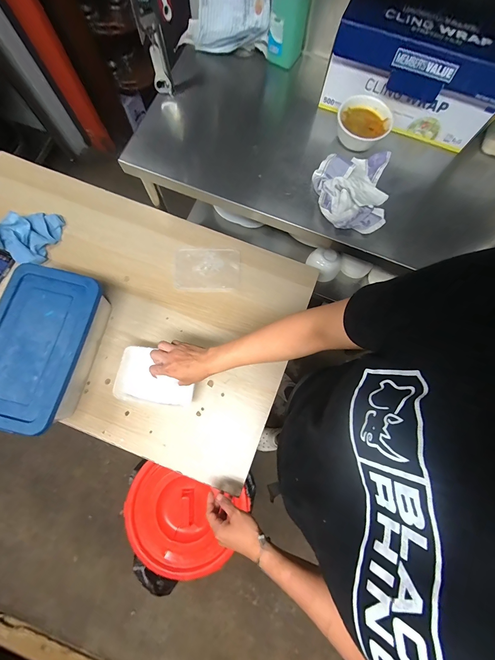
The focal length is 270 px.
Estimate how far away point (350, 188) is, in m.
0.54
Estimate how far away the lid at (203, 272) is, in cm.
71.5
